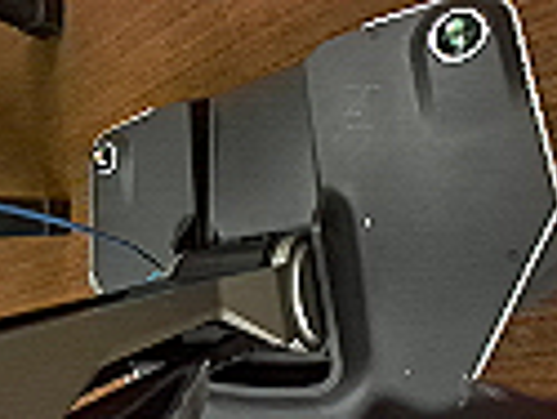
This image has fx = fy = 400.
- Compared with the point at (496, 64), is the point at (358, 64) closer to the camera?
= No.
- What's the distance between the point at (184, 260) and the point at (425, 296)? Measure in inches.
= 10.3
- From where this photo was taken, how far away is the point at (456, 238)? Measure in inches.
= 16.0
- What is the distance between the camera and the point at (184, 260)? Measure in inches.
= 18.1
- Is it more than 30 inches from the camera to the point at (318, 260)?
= No.
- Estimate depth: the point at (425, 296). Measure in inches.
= 16.2
